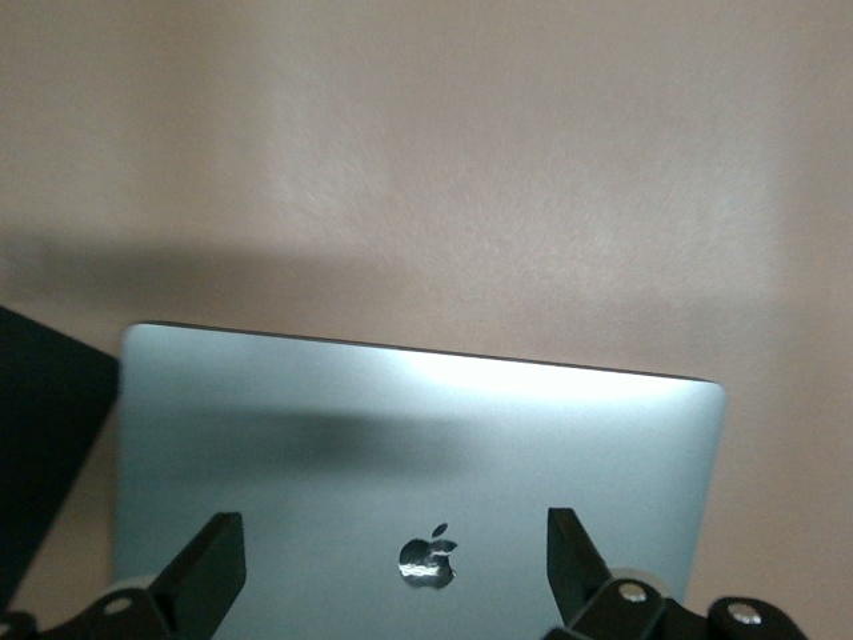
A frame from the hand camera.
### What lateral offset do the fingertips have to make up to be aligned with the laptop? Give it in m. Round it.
Just about 0.01 meters left.

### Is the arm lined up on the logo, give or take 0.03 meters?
no

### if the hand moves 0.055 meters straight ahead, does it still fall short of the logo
yes

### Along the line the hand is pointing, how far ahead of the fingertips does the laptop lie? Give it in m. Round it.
The laptop is 0.09 meters ahead.

